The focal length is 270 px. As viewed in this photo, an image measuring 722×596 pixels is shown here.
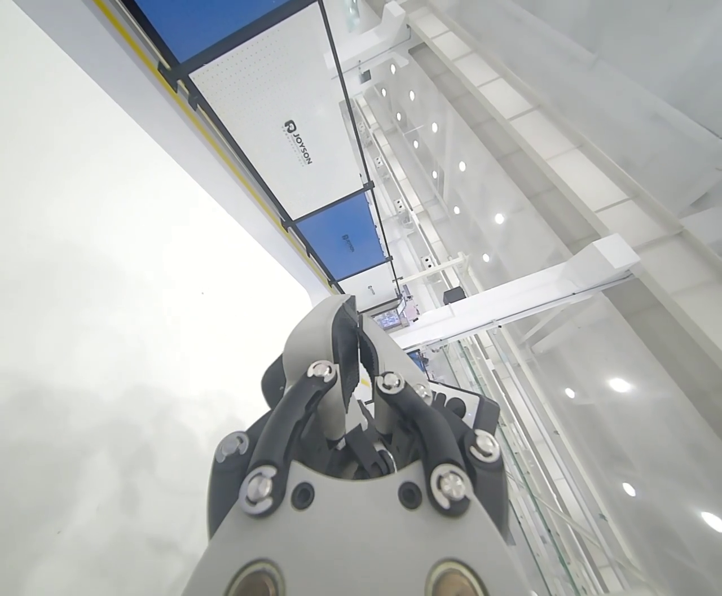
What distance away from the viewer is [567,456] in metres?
4.478

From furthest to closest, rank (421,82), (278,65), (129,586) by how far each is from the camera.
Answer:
1. (421,82)
2. (278,65)
3. (129,586)

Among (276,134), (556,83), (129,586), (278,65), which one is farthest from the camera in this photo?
(556,83)

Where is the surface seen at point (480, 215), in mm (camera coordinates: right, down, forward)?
(2501, -1981, 5129)

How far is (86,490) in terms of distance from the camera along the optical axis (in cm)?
16.3

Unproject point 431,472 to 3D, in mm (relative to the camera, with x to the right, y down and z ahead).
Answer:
(20, 41, 66)

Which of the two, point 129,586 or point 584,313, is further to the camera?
point 584,313

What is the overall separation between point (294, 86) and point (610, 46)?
10.832ft

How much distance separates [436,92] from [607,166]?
3.860 metres

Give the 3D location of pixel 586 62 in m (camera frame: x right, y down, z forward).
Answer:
(2.551, -2.794, 2.641)

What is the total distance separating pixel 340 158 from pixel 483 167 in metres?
3.696

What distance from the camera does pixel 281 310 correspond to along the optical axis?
575 mm

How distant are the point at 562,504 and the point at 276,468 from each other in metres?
7.048

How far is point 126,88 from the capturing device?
122.0 cm

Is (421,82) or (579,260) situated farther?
(421,82)

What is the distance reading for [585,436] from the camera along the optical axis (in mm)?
4151

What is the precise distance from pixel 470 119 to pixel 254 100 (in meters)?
4.582

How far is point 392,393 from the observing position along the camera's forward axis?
0.086 meters

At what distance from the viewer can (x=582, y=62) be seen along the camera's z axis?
2678 mm

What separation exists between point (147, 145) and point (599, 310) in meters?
4.628

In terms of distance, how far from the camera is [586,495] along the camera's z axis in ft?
13.828

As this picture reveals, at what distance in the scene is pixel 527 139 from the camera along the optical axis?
333.3 centimetres

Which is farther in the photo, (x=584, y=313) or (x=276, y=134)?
(x=584, y=313)
